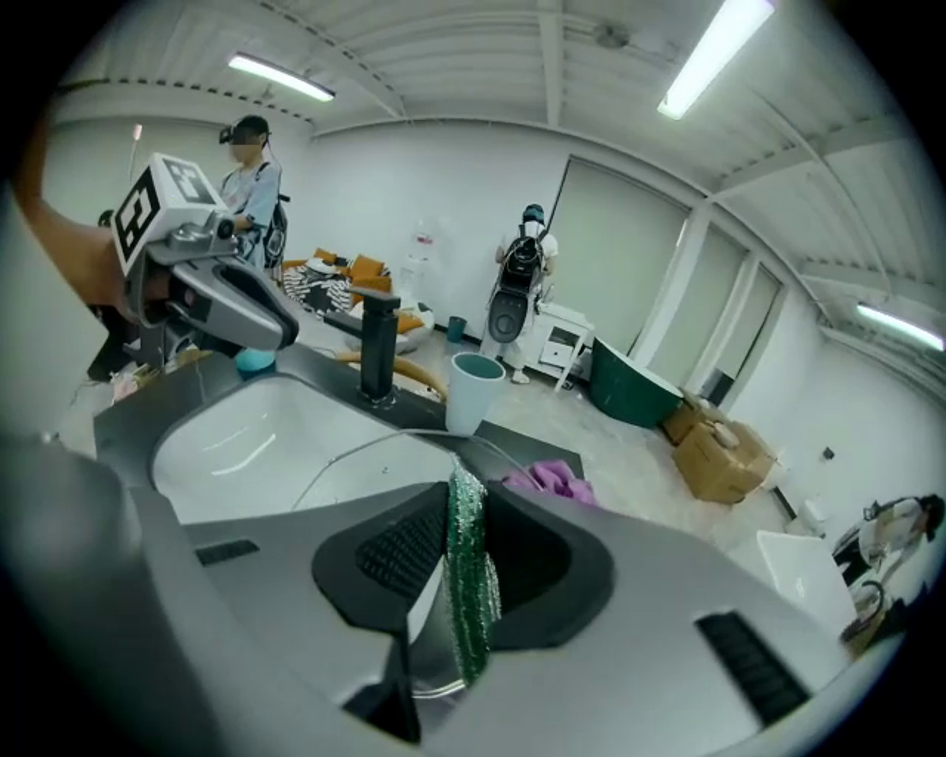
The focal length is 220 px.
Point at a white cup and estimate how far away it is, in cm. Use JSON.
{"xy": [478, 379], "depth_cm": 29.2}
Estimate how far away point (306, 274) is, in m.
2.75
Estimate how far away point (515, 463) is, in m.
0.32
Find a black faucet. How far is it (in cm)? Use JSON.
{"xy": [376, 330], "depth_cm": 31.5}
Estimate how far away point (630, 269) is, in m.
2.23
